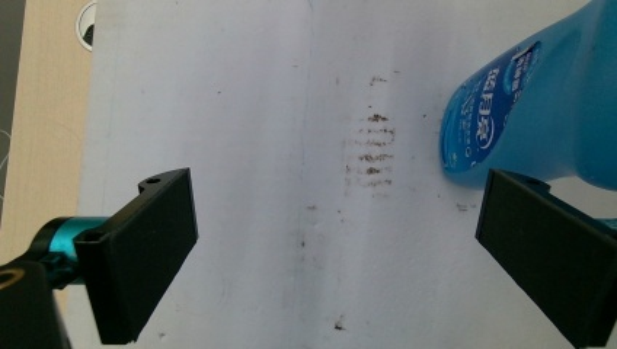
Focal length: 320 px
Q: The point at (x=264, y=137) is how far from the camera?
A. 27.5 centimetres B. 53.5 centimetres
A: A
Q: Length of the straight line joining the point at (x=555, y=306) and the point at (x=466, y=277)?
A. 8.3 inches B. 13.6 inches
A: A
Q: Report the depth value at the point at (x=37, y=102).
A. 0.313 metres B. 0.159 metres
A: A
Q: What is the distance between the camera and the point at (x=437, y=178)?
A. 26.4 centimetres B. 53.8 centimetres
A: A
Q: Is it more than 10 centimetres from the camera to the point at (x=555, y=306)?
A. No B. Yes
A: A
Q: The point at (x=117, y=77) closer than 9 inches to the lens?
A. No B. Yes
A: A
